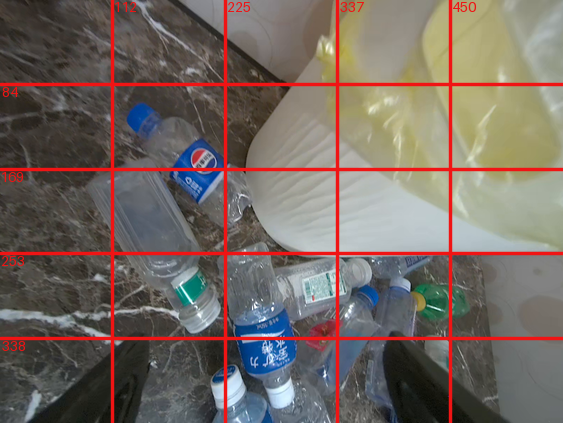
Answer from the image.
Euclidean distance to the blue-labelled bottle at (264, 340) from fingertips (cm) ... 16
